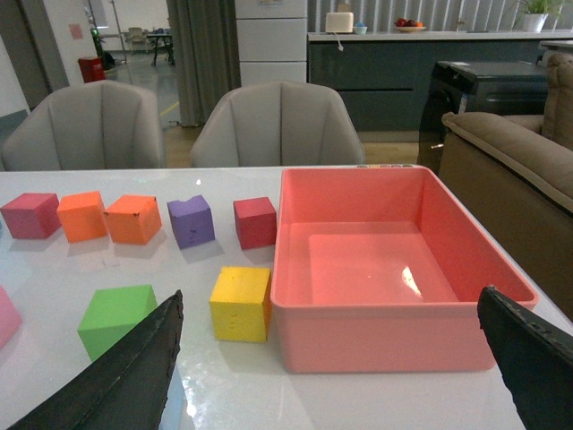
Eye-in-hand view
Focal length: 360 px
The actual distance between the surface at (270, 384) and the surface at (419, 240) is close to 349 mm.
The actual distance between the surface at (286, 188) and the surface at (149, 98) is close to 718 mm.
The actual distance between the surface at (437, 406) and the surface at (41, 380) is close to 410 mm.
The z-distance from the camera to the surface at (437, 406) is 345 mm.
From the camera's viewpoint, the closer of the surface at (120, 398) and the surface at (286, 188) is the surface at (120, 398).
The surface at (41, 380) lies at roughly 376 mm from the camera.
